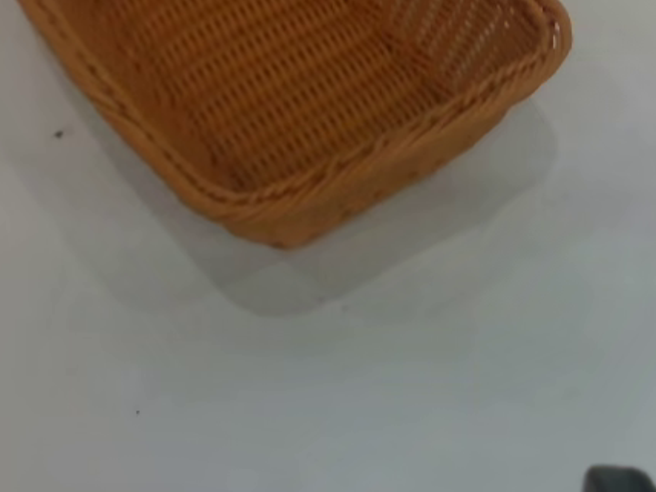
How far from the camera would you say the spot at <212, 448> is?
438 mm

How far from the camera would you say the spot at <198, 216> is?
502 mm

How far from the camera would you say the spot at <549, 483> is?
420 mm

